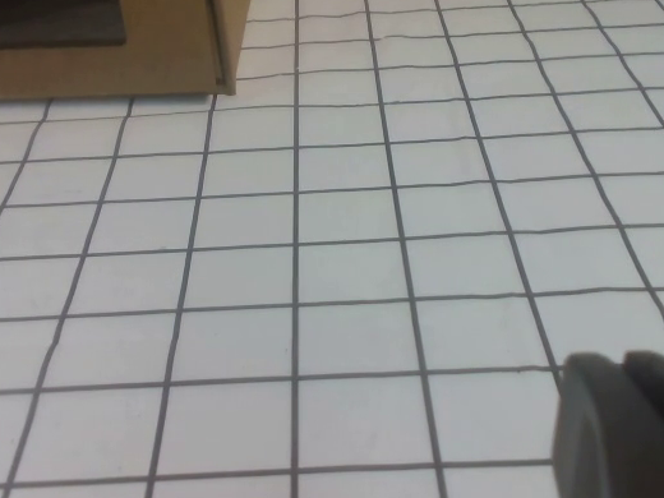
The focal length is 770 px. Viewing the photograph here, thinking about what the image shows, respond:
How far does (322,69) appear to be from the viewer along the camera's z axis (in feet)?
1.55

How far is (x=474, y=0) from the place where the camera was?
540 millimetres

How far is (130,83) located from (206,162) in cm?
8.2

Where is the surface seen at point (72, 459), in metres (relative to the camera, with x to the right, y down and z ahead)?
(-0.089, 0.072, 0.264)

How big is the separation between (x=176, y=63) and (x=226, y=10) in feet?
0.13

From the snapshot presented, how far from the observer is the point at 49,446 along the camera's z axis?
0.27m

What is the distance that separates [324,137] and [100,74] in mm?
136

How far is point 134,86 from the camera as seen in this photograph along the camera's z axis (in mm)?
444

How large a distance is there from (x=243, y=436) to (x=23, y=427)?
8.0 cm

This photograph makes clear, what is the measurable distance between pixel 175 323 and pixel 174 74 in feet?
0.60

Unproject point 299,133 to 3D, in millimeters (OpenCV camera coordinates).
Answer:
(-18, -63, 419)

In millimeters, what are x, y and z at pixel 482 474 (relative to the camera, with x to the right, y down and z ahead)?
(49, 74, 254)

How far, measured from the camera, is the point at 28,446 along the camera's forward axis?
269mm

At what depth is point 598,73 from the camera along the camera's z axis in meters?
0.45

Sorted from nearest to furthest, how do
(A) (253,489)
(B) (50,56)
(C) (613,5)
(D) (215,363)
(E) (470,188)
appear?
(A) (253,489) < (D) (215,363) < (E) (470,188) < (B) (50,56) < (C) (613,5)

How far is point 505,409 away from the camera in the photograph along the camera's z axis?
10.78 inches

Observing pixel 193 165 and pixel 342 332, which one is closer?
pixel 342 332

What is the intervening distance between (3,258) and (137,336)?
8.7 cm

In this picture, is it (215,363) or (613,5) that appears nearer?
(215,363)

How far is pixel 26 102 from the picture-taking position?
0.46 metres

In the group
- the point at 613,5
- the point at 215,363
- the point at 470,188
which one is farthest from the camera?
the point at 613,5

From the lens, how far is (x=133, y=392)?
0.935 feet

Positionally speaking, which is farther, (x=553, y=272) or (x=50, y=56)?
(x=50, y=56)
